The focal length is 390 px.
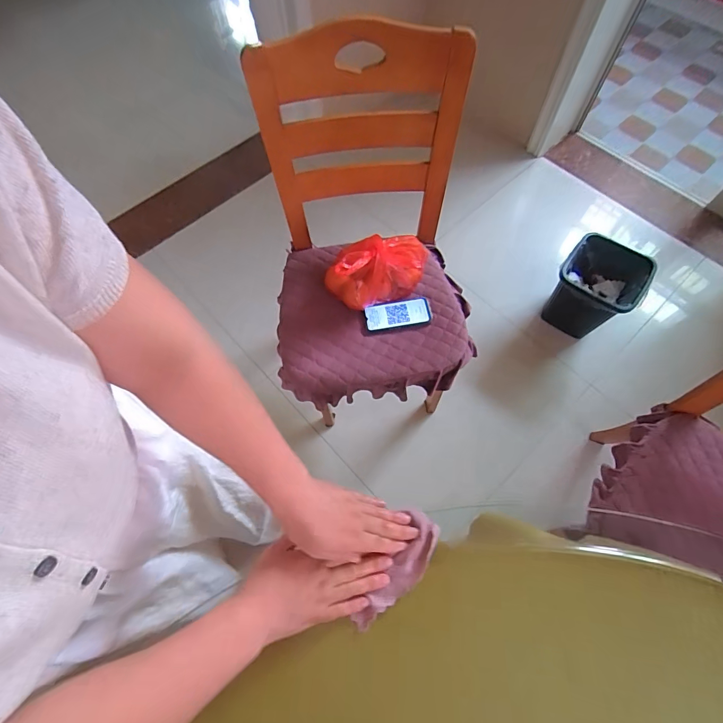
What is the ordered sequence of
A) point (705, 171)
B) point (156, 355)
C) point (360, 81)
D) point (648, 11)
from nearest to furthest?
point (156, 355)
point (360, 81)
point (705, 171)
point (648, 11)

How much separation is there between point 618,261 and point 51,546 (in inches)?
59.27

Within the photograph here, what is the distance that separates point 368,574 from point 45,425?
0.371 m

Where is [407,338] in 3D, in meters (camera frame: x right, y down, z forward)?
(0.111, -0.054, 0.938)

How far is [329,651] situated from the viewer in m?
0.602

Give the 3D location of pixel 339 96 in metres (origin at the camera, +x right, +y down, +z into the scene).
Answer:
(-0.045, -0.543, 0.804)

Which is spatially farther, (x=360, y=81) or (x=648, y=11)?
(x=648, y=11)

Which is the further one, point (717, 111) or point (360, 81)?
point (717, 111)

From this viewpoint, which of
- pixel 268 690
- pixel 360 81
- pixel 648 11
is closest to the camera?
pixel 268 690

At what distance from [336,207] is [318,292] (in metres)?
0.299

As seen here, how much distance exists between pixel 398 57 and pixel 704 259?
1.552 metres

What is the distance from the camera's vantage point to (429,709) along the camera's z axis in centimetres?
53.0

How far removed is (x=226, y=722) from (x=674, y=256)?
208.6 centimetres

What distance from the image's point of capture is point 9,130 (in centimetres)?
18.7

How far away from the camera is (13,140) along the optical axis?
0.618 ft

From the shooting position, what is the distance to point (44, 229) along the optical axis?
200 millimetres

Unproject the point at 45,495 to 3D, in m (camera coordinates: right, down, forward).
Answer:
(-0.182, 0.077, 0.225)

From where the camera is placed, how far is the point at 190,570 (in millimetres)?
628

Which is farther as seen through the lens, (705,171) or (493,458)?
(705,171)

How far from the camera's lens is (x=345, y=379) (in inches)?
35.61

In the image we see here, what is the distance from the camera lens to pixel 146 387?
32.8 centimetres

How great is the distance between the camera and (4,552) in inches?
8.04

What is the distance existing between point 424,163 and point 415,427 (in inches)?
31.25
